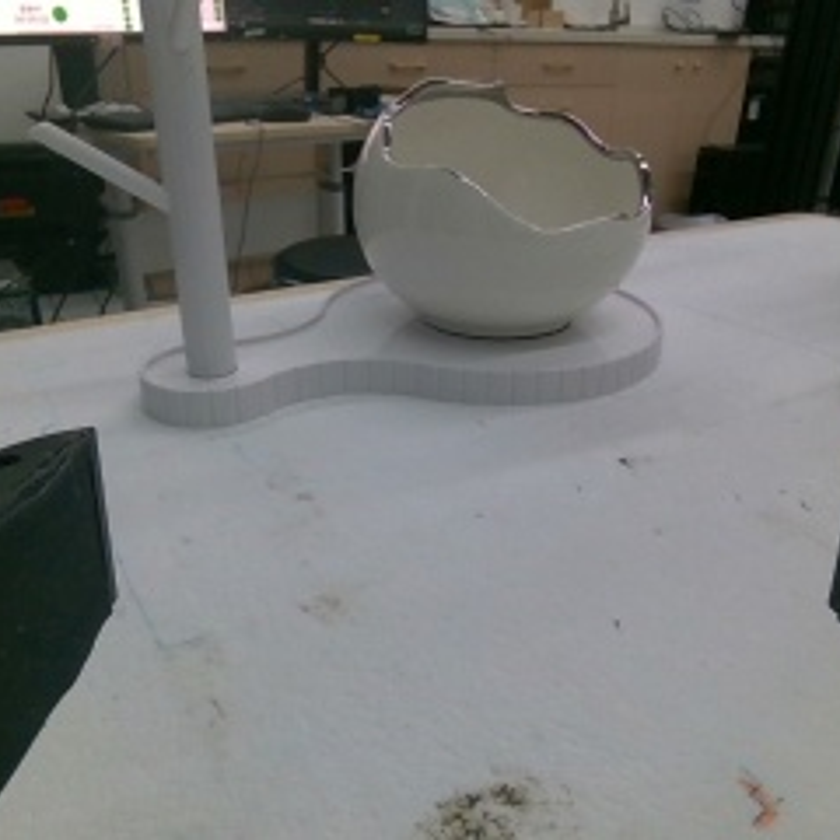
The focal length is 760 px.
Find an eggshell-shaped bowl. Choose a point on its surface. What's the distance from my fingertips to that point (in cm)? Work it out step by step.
Where the fingertips would meet: pixel (460, 470), depth ~ 11.4 cm
Eggshell-shaped bowl: pixel (505, 250), depth ~ 30.3 cm
Forward = object depth - fingertip depth = 30.3 - 11.4 = 18.9 cm
Right of the fingertips ~ 3.4 cm
Down from the fingertips ~ -7.5 cm
Total distance = sqrt(forward**2 + right**2 + down**2) = sqrt(18.9**2 + 3.4**2 + (-7.5)**2) = 20.6 cm
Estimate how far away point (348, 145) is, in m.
1.854
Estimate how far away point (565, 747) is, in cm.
16.1
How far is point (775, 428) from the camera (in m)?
0.298
